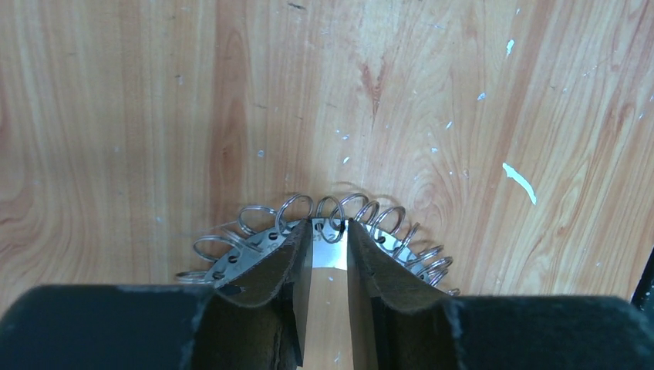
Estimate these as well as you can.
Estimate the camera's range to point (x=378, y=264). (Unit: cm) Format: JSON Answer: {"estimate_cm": 9.6}
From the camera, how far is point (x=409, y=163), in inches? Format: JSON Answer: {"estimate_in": 6.6}
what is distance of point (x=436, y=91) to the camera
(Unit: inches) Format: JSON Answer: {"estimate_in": 6.3}
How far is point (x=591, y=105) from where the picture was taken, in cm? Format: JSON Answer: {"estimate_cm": 17.6}
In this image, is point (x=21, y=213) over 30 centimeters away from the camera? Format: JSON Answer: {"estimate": false}
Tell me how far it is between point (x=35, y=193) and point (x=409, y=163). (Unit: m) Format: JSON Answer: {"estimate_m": 0.169}
